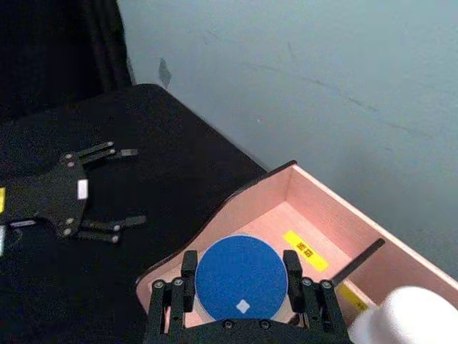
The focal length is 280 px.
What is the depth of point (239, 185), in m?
0.463
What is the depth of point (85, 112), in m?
0.637
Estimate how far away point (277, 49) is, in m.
0.363
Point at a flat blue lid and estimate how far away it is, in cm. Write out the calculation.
Position in the image: (242, 276)
Endpoints: (195, 279), (286, 275)
Span in the image = sqrt((286 - 195)^2 + (279 - 275)^2) = 91 px
Actual span ≈ 4.7 cm
Distance from the camera = focal length * actual span / span in the image = 280 * 4.7 / 91 = 14.5 cm
